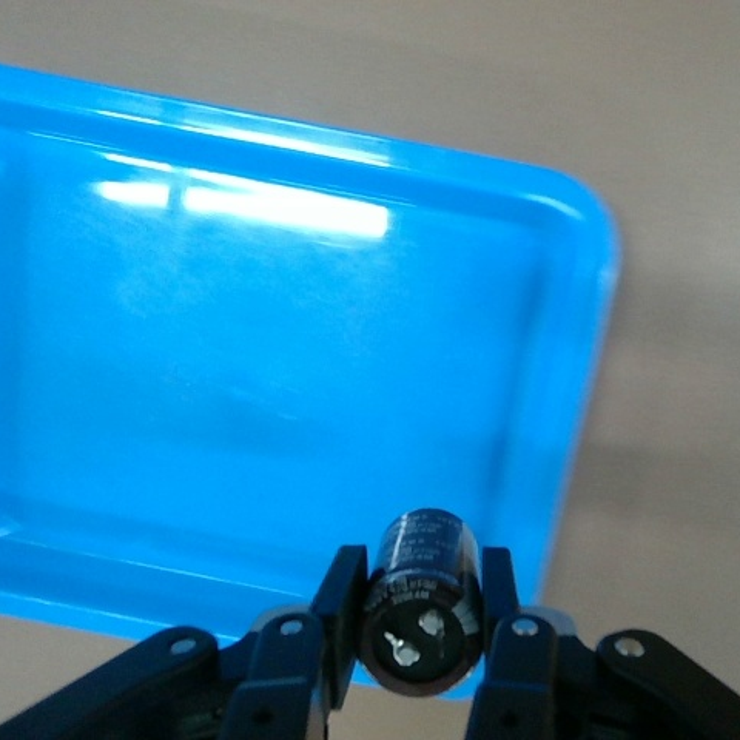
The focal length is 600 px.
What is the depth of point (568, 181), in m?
0.25
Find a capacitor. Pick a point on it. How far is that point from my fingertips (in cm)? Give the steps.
Where the fingertips would meet: pixel (422, 602), depth: about 16.4 cm
Capacitor: pixel (421, 620), depth: about 13.0 cm
Ahead = object depth - fingertip depth = 13.0 - 16.4 = -3.4 cm
Right of the fingertips: about 0.2 cm
Down from the fingertips: about -0.9 cm
Distance = sqrt(ahead^2 + right^2 + down^2) = sqrt((-3.4)^2 + 0.2^2 + (-0.9)^2) = 3.5 cm
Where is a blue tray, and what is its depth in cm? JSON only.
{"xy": [258, 335], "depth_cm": 29.6}
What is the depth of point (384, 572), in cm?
13.9
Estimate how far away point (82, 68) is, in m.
0.28
